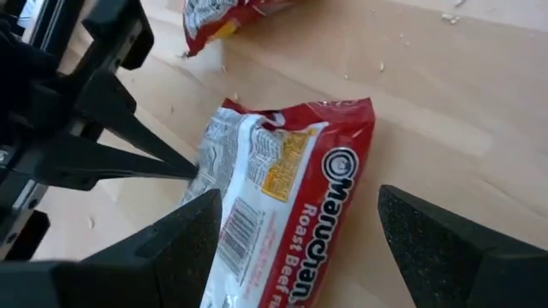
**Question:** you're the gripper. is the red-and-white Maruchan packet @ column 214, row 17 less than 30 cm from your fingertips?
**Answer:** yes

